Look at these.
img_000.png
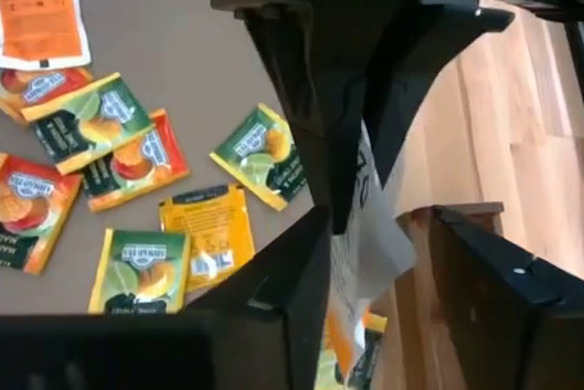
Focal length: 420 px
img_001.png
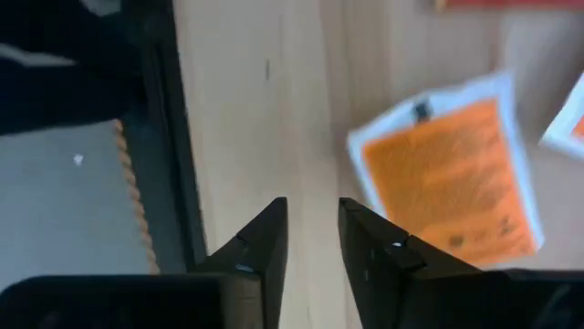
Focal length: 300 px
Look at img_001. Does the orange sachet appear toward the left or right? right
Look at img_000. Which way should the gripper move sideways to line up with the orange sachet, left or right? left
